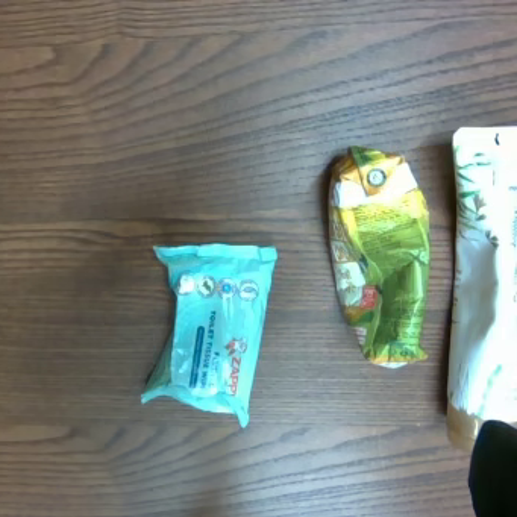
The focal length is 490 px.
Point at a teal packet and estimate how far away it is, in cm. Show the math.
Pixel: (220, 273)
Opposite edges: (189, 403), (217, 245)
Span in pixels = √((217 - 189)² + (403 - 245)²) = 160 px
True span ≈ 11.9 cm
Distance from the camera = focal length · true span / span in pixels = 490 · 11.9 / 160 = 36.4 cm
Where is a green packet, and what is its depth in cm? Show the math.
Pixel: (378, 206)
Opposite edges: (379, 152), (379, 364)
Span in pixels = 364 - 152 = 212 px
True span ≈ 12.9 cm
Distance from the camera = focal length · true span / span in pixels = 490 · 12.9 / 212 = 29.8 cm
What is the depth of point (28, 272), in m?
0.375
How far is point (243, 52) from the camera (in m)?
0.334
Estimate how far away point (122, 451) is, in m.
0.394
